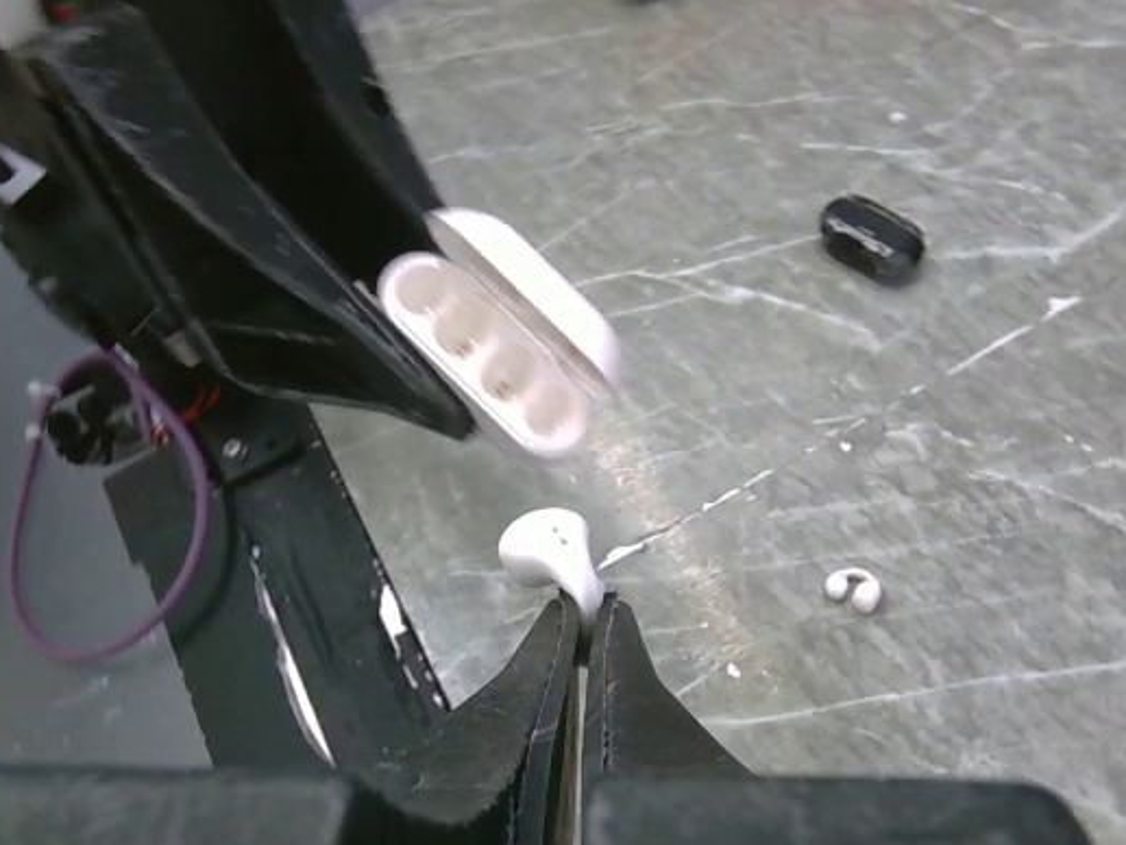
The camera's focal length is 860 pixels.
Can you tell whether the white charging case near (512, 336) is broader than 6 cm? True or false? False.
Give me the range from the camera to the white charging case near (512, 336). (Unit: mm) 221 mm.
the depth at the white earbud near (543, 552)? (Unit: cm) 14.3 cm.
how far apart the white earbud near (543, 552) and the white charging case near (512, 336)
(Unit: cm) 9.5 cm.
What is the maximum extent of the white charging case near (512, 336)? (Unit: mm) 62 mm.
